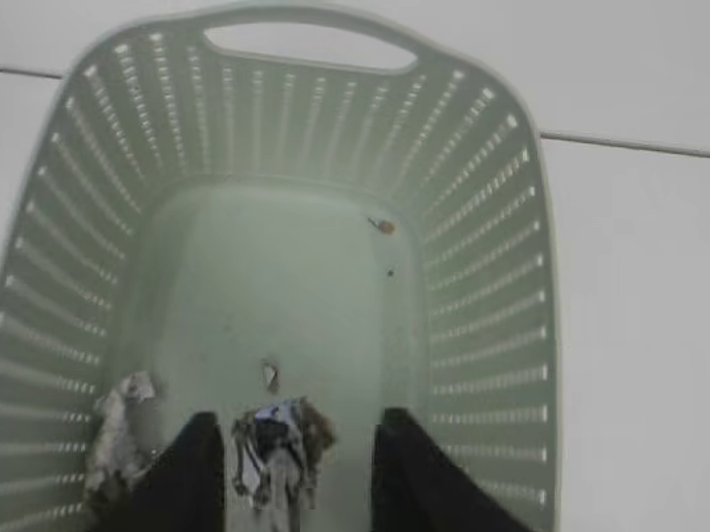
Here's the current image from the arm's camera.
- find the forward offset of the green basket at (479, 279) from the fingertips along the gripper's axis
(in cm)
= 11.2
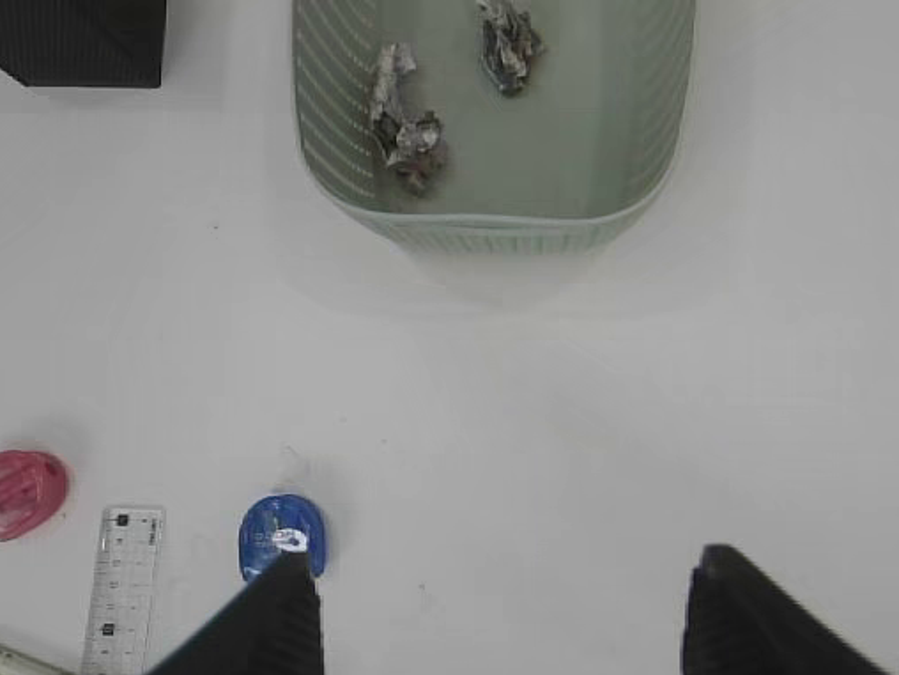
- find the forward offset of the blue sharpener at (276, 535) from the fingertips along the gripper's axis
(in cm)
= 23.4
